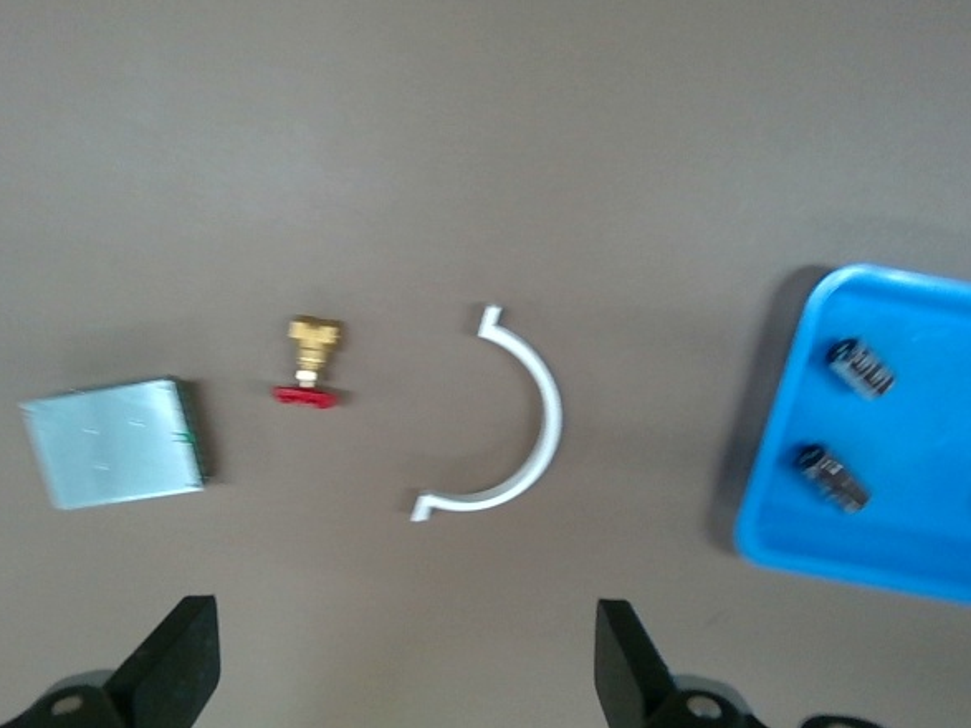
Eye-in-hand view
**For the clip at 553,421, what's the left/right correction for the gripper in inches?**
Right 3.9 inches.

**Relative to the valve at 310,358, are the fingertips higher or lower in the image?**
Lower.

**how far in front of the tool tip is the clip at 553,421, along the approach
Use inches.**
About 14.8 inches.

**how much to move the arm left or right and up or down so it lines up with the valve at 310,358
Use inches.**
Left 4.0 inches, up 2.2 inches.

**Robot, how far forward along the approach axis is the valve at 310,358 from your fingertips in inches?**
About 14.5 inches.

